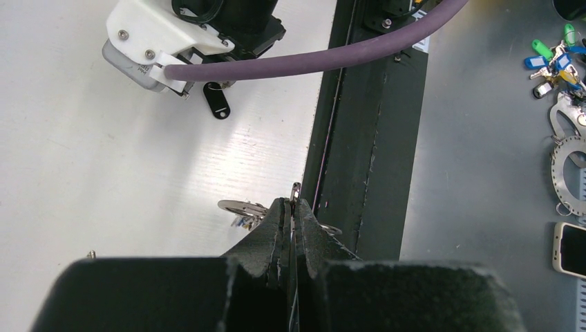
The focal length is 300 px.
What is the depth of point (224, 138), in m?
0.365
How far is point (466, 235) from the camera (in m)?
0.436
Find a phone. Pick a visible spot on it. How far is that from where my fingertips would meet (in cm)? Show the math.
Where the fingertips would meet: at (293, 205), depth ~ 14.9 cm
Phone: at (568, 261), depth ~ 46.5 cm
Forward = object depth - fingertip depth = 46.5 - 14.9 = 31.6 cm
Right of the fingertips ~ 42.7 cm
Down from the fingertips ~ 12.7 cm
Straight-line distance = sqrt(forward**2 + right**2 + down**2) = sqrt(31.6**2 + 42.7**2 + 12.7**2) = 54.6 cm
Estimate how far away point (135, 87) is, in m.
0.346
